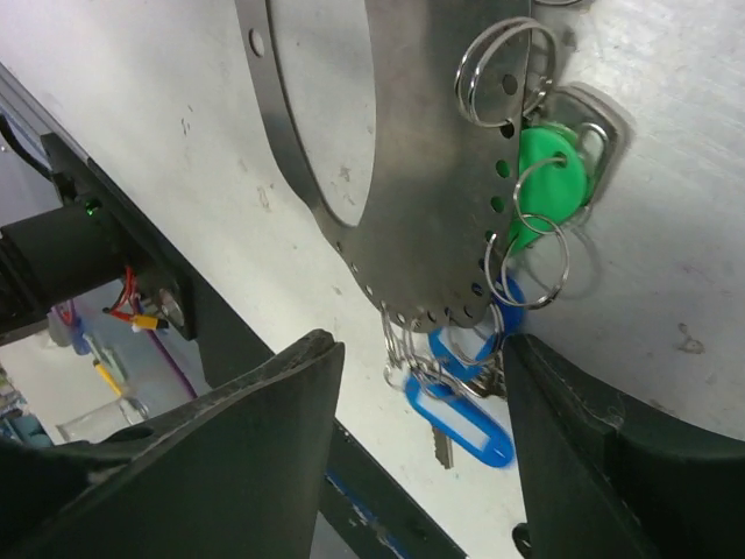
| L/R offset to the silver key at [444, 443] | Right: 8 millimeters. |
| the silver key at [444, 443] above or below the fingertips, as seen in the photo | Below. |
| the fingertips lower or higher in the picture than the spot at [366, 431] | Higher. |
